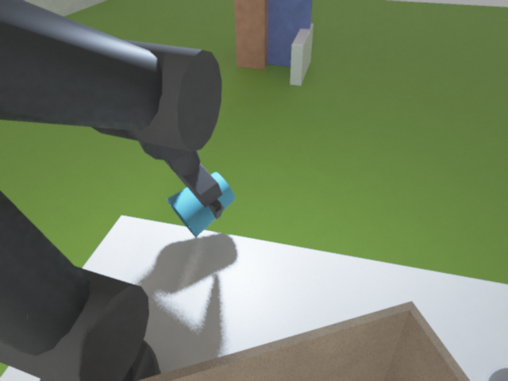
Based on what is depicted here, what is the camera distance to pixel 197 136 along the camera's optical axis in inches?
18.06

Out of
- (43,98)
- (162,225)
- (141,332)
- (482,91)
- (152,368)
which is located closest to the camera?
(43,98)

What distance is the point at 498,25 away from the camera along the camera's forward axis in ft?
11.390

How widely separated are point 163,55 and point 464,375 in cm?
37.4

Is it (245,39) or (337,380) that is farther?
(245,39)

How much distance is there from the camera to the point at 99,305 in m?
0.373

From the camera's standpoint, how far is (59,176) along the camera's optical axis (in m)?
1.922

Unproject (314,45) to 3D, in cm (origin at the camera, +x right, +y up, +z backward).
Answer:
(45.1, 107.5, -315.9)

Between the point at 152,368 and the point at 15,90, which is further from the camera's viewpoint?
the point at 152,368

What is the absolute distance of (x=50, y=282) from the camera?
1.061 feet

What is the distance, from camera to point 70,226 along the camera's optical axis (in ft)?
5.462

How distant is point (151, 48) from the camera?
433mm

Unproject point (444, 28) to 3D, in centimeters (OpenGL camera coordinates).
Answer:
(152.4, 129.5, -341.2)

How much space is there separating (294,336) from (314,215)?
4.551 ft

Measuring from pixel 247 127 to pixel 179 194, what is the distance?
162.2 cm

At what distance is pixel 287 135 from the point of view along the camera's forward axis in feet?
7.137

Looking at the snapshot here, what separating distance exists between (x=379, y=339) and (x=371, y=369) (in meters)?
0.050

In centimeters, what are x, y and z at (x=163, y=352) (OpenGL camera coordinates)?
(-11.8, -21.3, -55.8)

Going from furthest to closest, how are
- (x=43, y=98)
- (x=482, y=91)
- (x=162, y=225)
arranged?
(x=482, y=91) > (x=162, y=225) > (x=43, y=98)

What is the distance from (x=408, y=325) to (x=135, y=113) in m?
0.299

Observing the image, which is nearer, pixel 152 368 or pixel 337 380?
pixel 337 380

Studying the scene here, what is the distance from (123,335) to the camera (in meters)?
0.411

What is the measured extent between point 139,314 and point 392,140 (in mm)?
1909
